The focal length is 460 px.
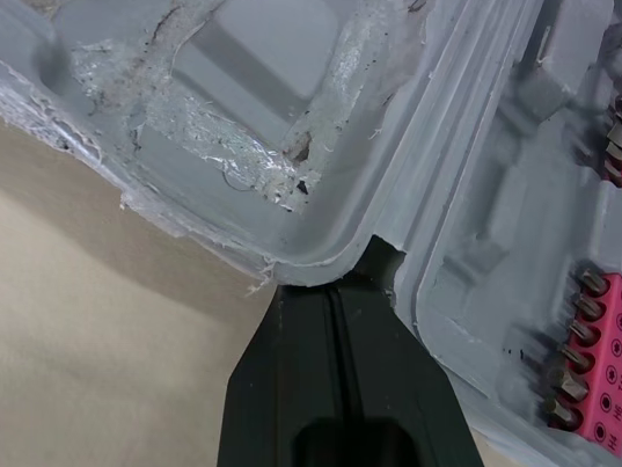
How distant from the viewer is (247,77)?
0.327ft

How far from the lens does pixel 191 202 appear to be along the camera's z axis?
8.1cm

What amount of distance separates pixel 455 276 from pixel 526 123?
0.06m

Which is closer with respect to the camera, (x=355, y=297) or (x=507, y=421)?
(x=355, y=297)

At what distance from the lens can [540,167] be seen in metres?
0.14

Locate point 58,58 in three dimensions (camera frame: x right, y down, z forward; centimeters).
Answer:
(-4.4, -3.1, 7.8)

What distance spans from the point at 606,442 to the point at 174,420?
107 millimetres

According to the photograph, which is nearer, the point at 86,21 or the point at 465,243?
the point at 86,21

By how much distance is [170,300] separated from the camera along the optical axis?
9.2 centimetres

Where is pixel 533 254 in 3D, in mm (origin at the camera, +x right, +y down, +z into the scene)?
(64, 6, 133)

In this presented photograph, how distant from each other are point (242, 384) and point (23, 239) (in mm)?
52

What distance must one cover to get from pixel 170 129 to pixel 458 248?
0.245ft

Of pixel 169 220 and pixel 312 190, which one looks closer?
pixel 169 220

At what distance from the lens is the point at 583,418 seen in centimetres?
11.6

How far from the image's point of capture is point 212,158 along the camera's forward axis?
0.307ft

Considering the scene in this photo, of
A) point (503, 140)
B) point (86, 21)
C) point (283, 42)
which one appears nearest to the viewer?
point (86, 21)

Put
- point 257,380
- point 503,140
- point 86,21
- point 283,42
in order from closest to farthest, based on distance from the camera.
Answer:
point 257,380 → point 86,21 → point 283,42 → point 503,140

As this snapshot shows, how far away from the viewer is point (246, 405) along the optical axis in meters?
0.06

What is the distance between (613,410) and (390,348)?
90mm

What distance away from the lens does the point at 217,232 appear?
79 millimetres

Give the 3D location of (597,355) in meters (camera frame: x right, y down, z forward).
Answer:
(0.075, 0.032, 0.122)

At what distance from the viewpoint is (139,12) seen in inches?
3.57

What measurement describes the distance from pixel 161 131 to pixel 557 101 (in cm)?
11.4
